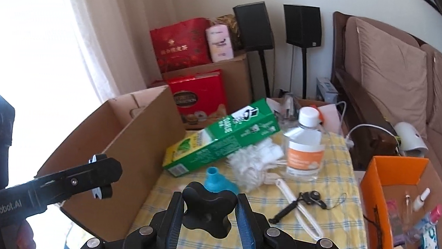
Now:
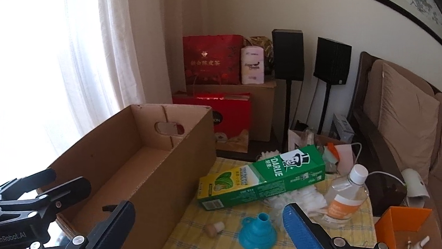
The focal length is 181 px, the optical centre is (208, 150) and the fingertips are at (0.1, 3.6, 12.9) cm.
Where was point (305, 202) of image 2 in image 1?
[262, 155]
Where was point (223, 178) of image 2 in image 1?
[183, 145]
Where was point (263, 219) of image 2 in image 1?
[211, 173]
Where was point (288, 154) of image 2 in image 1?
[239, 112]
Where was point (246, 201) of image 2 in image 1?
[206, 162]
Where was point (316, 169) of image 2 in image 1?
[264, 120]
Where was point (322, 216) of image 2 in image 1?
[285, 167]
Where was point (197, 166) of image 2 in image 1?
[163, 139]
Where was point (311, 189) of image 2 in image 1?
[267, 141]
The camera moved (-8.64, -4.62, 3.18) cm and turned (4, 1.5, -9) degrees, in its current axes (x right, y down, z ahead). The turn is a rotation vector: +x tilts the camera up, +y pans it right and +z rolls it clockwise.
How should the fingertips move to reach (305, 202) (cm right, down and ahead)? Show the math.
Match in image 1: (262, 155)
Lens distortion: too large to triangulate
Estimated depth ~ 26.6 cm
Right of the camera ~ 16.5 cm
Down from the camera ~ 8.9 cm
Offset = (right, down, depth) - fingertips = (16.5, 8.9, 26.6) - (0.1, 3.6, 12.9) = (16.4, 5.3, 13.7) cm
If I closed now, would that point be between the fingertips? no
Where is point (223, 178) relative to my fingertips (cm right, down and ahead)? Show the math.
Match in image 1: (183, 145)
Lens distortion: small
With the camera's turn undone = (183, 145) rotated by (-4, -1.5, 9) degrees = (178, 153)
Shift in x = 178 - 223 = -45 px
Pixels from centre = 178 - 208 = -30 px
Depth = (focal length * move right - pixels from centre * move ahead) / shift = (181 * (-8.64) - (-30) * 3.18) / (-45) = (-1563.84 - (-95.4)) / (-45) = -1468.44 / (-45) = 32.6 cm
Right of the camera = (x - centre x) * depth / focal length = (223 - 208) * 32.6 / 181 = 2.7 cm
Down from the camera = (y - centre y) * depth / focal length = (178 - 150) * 32.6 / 181 = 5.0 cm
Offset = (right, down, depth) - fingertips = (2.7, 5.0, 32.6) - (0.1, 3.6, 12.9) = (2.6, 1.4, 19.7) cm
If I closed now, would that point be between the fingertips? no
